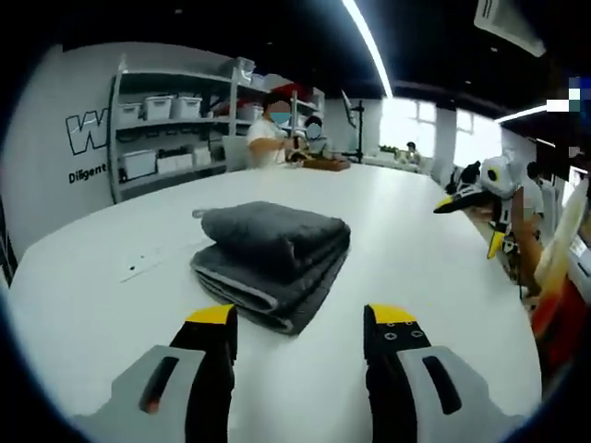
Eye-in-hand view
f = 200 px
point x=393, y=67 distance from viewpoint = 304 centimeters
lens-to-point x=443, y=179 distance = 427 centimeters
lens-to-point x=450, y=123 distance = 376 centimeters
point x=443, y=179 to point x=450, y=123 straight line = 171 centimeters
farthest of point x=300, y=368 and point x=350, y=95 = point x=350, y=95
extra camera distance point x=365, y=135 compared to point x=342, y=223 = 484 centimeters
